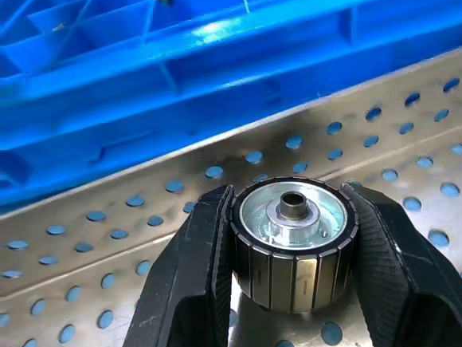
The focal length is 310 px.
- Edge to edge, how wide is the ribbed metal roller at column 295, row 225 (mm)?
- 29 millimeters
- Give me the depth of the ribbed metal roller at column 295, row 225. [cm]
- 7.9 centimeters
